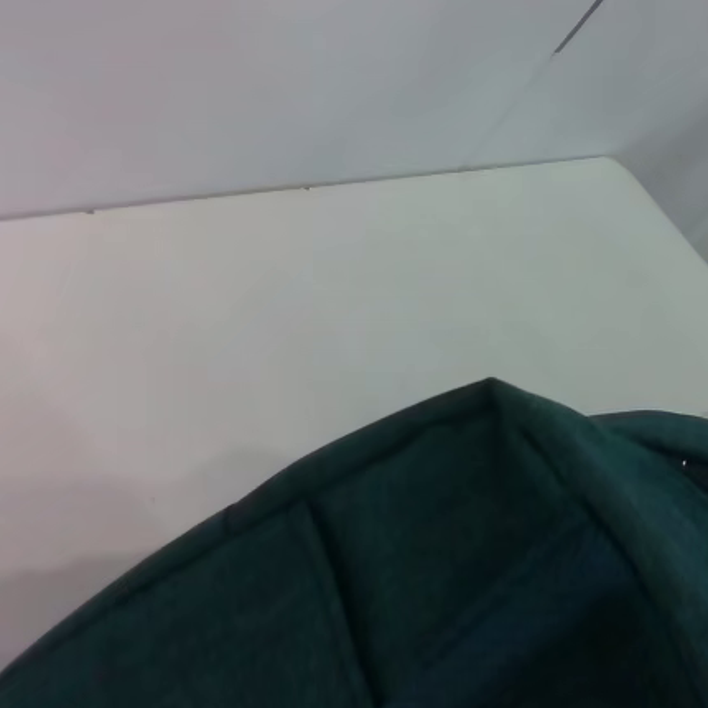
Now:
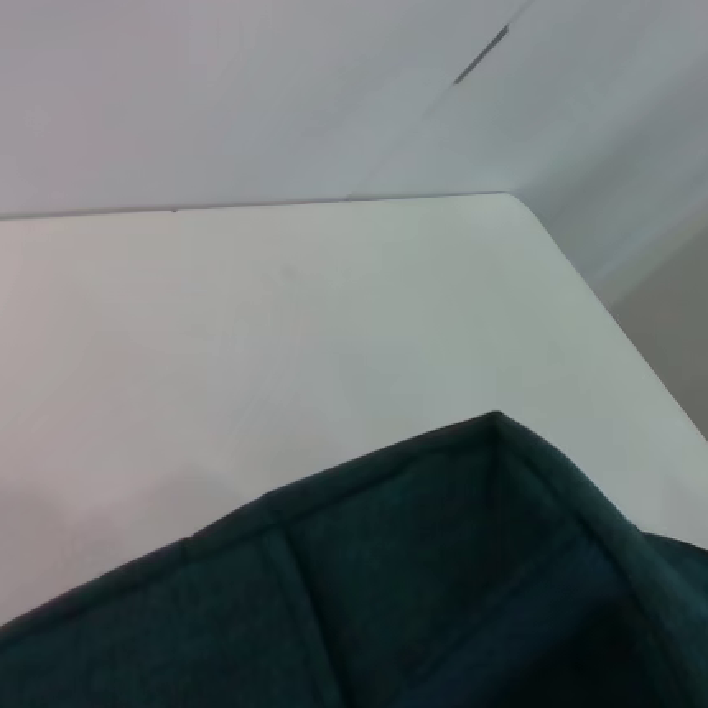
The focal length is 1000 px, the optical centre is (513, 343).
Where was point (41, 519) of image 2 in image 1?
[217, 461]
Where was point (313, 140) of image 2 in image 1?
[426, 116]
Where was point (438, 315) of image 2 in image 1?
[547, 275]
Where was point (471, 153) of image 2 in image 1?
[572, 119]
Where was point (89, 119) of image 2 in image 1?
[235, 108]
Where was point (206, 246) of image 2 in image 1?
[335, 219]
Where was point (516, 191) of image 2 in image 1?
[615, 154]
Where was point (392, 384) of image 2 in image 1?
[508, 340]
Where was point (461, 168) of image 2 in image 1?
[562, 134]
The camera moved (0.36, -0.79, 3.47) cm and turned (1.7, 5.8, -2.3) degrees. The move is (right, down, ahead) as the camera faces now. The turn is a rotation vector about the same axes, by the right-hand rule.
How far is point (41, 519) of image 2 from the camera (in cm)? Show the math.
In image 1: (217, 461)
Lens distortion: too large to triangulate
Depth by eye: about 35.0 cm
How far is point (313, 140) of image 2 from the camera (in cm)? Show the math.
In image 1: (426, 116)
Lens distortion: small
Without the rotation = (426, 116) rotated by (-1.7, -5.8, 2.3) degrees = (332, 139)
Disparity in x = 332 - 313 = 19 px
Pixels from centre = 332 - 513 = -181 px
Depth = (focal length * move right - pixels from centre * move ahead) / disparity = (1000 * 0.36 - (-181) * 3.47) / 19 = (360 - (-628.07)) / 19 = 988.07 / 19 = 52.0 cm
